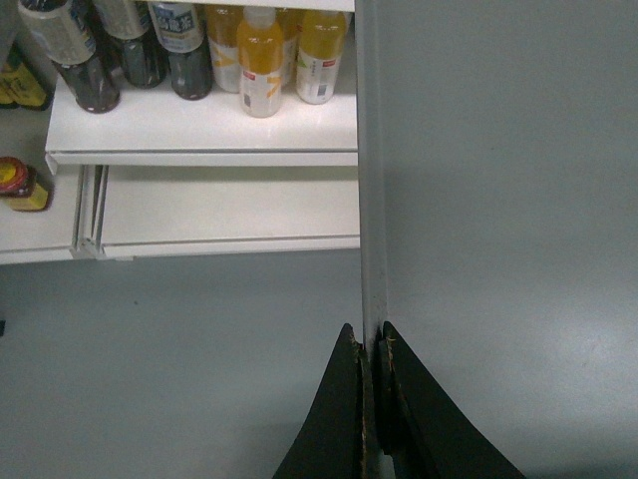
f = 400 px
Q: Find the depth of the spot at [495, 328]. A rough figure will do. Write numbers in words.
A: Eleven centimetres
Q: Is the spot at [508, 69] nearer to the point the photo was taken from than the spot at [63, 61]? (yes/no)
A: Yes
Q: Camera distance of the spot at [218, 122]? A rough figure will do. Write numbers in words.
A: Sixty-seven centimetres
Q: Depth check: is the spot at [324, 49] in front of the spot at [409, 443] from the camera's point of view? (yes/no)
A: No
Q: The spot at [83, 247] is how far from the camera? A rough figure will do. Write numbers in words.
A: Eighty centimetres
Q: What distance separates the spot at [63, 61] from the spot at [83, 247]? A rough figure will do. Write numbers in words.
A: Thirty-eight centimetres
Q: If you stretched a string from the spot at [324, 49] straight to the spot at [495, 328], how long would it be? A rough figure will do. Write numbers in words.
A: Fifty-seven centimetres
